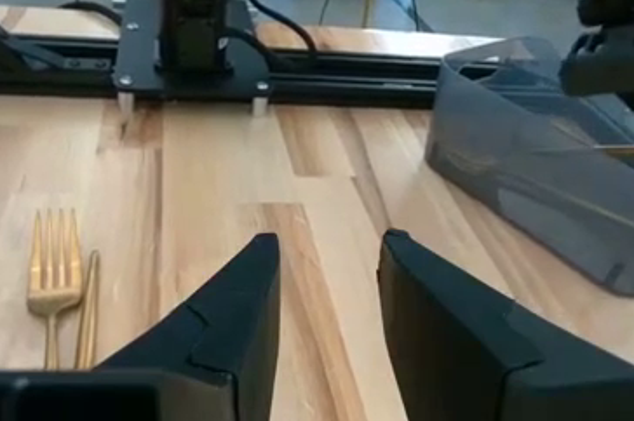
Which way should I slide the picture under the crop box to centre the grey bin at 620,213, right or left?
=> Left.
Bucketing x into two bins where bin 0 is the left half, which does the gold fork at 54,291 fall in, column 0 or column 1?
=> Column 0.
